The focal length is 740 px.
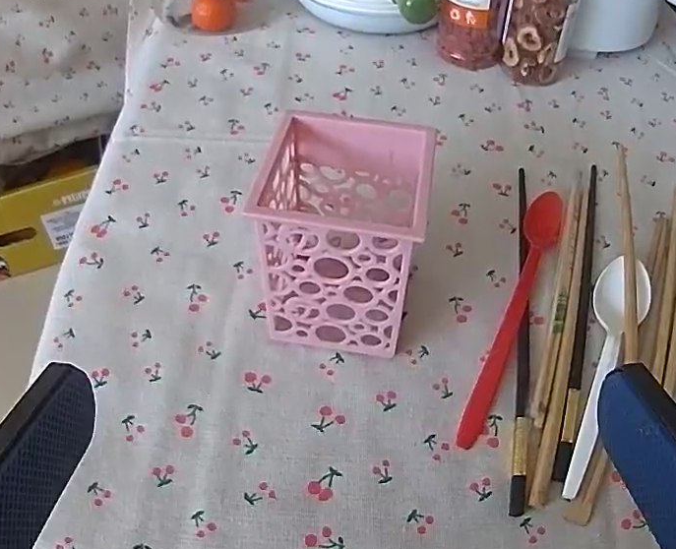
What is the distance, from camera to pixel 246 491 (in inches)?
10.73

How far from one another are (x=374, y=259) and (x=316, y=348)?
8.4cm

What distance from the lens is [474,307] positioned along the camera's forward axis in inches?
13.61

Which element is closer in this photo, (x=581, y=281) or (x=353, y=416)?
(x=353, y=416)

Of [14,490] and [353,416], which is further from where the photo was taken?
[353,416]

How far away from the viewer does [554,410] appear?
29.6cm

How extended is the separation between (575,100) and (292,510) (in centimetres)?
40.3

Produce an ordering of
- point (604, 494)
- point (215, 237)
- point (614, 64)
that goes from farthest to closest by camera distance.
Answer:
point (614, 64)
point (215, 237)
point (604, 494)

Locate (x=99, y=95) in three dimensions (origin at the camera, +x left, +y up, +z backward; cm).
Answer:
(28.7, 20.7, -66.3)

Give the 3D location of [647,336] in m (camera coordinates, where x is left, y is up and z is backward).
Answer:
(-0.184, -0.042, -0.328)

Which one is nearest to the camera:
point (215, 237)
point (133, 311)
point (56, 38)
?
point (133, 311)

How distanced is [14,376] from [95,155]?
29.8cm

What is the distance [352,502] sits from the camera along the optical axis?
271 millimetres

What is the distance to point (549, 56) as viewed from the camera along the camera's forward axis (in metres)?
0.469

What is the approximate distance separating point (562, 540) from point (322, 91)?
371 millimetres

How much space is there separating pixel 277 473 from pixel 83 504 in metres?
0.097

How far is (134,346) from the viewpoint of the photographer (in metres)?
0.321

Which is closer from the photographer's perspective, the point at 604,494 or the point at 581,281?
the point at 604,494

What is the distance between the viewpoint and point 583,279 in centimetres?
35.4

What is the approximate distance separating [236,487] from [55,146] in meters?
0.562

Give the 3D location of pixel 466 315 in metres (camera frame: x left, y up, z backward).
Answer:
(-0.074, -0.024, -0.342)

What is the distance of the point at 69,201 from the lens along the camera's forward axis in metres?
0.682

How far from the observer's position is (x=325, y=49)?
0.512 metres
